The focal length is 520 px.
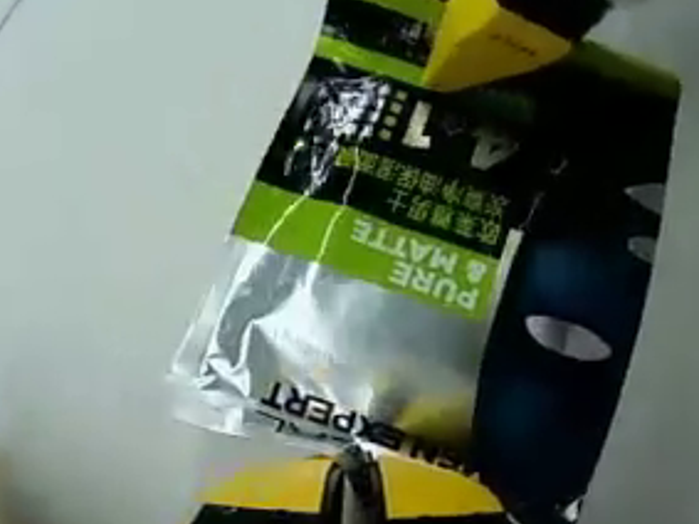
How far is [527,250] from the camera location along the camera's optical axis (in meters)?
0.14

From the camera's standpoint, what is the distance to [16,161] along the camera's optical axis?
0.20 meters

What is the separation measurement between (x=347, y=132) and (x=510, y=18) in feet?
0.21

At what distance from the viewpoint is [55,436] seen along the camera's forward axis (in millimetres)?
158

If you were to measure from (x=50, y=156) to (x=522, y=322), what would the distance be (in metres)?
0.19

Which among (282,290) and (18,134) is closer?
(282,290)

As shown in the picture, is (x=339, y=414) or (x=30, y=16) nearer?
(x=339, y=414)

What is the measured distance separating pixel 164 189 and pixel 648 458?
0.571 ft

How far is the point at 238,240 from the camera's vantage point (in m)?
0.15

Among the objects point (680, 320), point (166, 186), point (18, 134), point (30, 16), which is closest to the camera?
point (680, 320)

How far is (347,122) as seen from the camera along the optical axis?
0.15 meters

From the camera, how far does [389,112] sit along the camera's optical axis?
153 mm

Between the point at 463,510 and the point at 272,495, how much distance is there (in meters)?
0.03

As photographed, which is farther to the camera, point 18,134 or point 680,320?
point 18,134

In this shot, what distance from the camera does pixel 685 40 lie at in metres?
0.14

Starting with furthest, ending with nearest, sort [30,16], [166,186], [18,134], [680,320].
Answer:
[30,16] > [18,134] > [166,186] > [680,320]

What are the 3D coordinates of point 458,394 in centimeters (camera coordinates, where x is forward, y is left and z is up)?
(13.1, -2.8, -3.5)

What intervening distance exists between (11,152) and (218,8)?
0.12m

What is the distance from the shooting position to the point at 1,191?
0.20 metres

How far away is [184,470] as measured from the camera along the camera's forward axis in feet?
0.47

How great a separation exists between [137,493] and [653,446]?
0.15 meters

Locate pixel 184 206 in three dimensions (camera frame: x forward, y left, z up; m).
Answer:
(0.169, 0.056, 0.018)

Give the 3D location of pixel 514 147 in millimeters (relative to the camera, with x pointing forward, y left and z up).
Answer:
(144, -48, 33)
